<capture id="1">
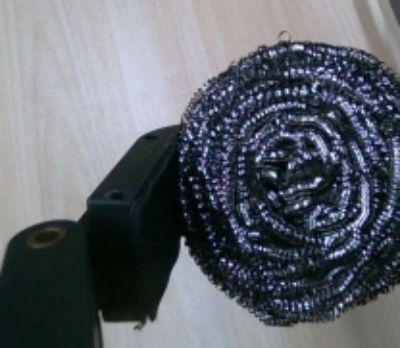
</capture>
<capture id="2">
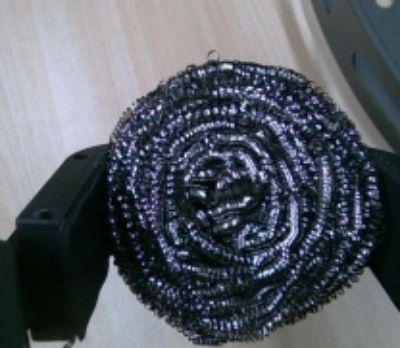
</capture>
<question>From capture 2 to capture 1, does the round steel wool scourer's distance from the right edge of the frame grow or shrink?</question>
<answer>shrink</answer>
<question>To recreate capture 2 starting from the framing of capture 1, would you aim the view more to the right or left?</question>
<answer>right</answer>
